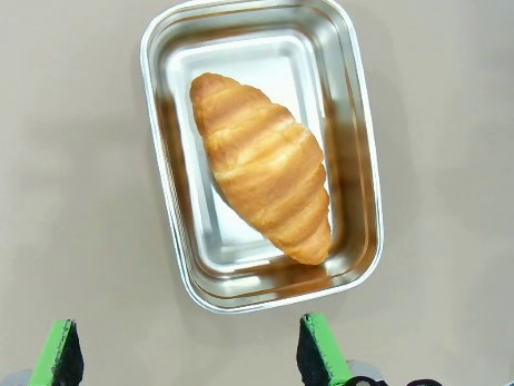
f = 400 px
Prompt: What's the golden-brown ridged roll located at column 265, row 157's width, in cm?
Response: The true width of the golden-brown ridged roll located at column 265, row 157 is 6.9 centimeters.

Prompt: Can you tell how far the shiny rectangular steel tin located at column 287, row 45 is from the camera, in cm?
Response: The estimated depth of the shiny rectangular steel tin located at column 287, row 45 from the camera is 26.7 centimeters.

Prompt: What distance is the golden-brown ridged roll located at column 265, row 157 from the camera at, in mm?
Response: From the lens, the golden-brown ridged roll located at column 265, row 157 is about 249 millimeters away.

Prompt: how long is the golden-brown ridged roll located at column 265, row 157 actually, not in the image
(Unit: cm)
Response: The actual length of the golden-brown ridged roll located at column 265, row 157 is close to 13.5 centimeters.

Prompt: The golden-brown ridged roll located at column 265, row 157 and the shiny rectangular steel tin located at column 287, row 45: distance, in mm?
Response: Straight-line distance, the golden-brown ridged roll located at column 265, row 157 to the shiny rectangular steel tin located at column 287, row 45: 90 millimeters.

